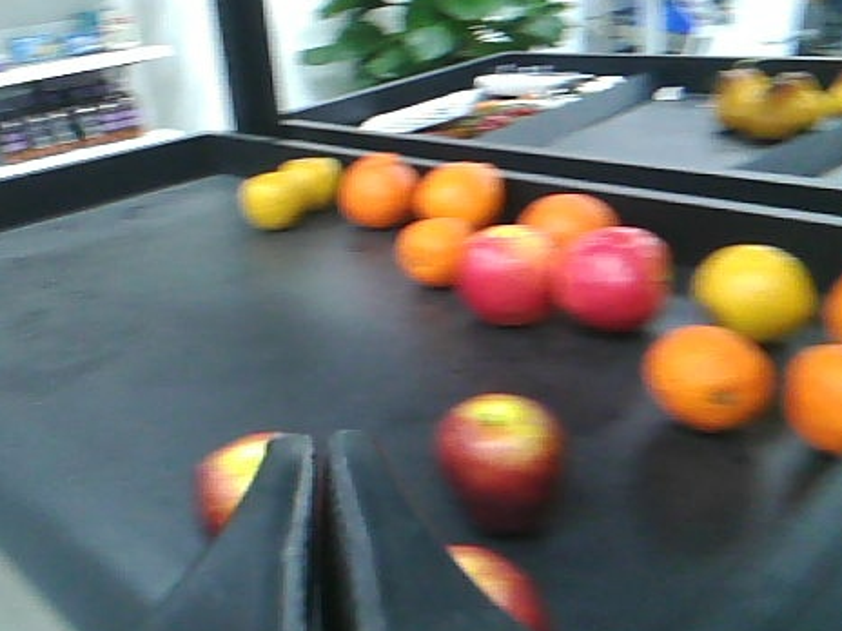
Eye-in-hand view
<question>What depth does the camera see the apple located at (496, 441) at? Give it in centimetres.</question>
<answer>It's about 52.1 cm away.</answer>
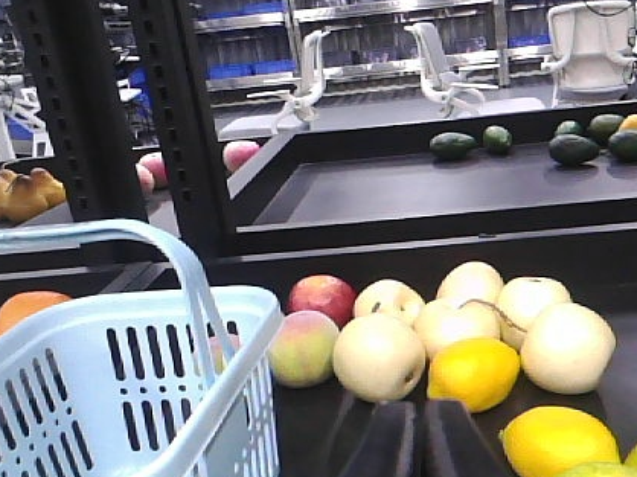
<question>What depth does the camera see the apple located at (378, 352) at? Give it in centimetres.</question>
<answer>It's about 66.7 cm away.</answer>
